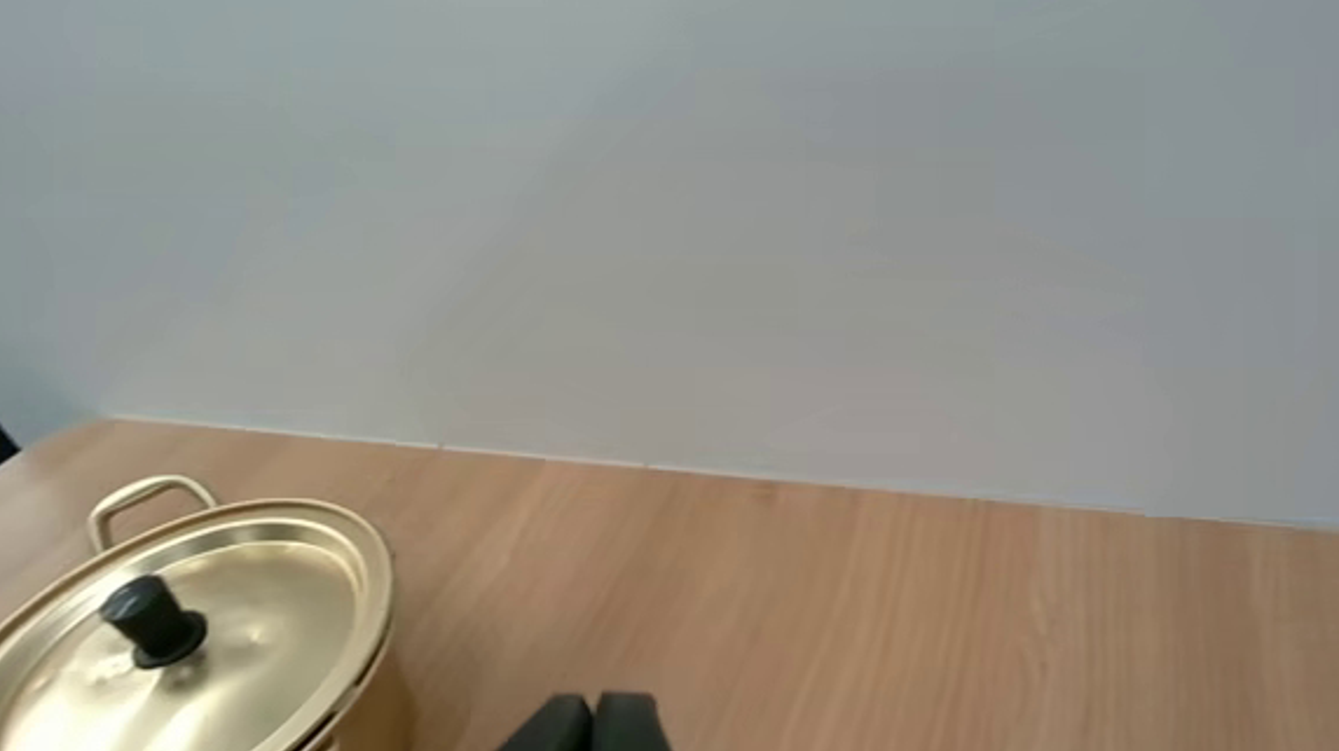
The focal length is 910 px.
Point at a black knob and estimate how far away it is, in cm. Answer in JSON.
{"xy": [162, 632], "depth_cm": 31.7}
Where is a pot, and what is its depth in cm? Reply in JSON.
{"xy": [176, 726], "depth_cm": 29.8}
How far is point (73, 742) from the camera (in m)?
0.302
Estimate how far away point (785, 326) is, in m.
0.409
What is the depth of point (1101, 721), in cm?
32.4
